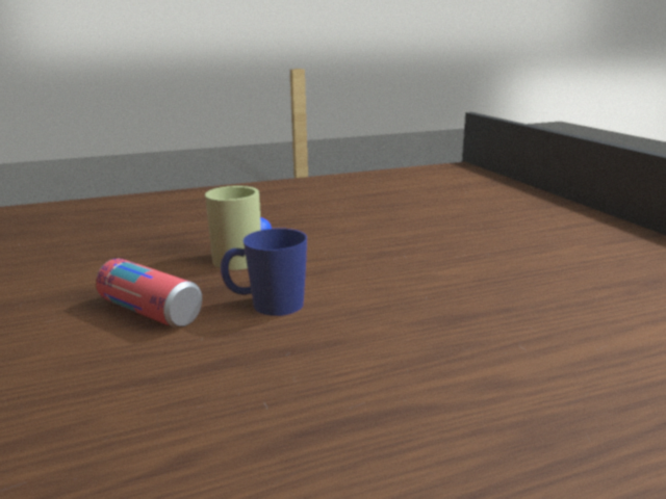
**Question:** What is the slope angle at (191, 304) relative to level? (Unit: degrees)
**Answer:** around 90 degrees

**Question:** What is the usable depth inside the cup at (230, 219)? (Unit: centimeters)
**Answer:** around 9.4 cm

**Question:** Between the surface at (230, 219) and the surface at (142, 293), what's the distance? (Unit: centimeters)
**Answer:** around 17.6 cm

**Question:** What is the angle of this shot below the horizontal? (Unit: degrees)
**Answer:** around 21 degrees

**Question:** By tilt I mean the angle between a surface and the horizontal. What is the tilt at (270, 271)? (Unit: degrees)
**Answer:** around 85 degrees

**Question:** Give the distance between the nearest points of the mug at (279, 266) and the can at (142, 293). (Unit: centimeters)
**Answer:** around 3.1 cm

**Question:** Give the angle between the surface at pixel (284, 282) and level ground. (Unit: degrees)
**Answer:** around 85 degrees

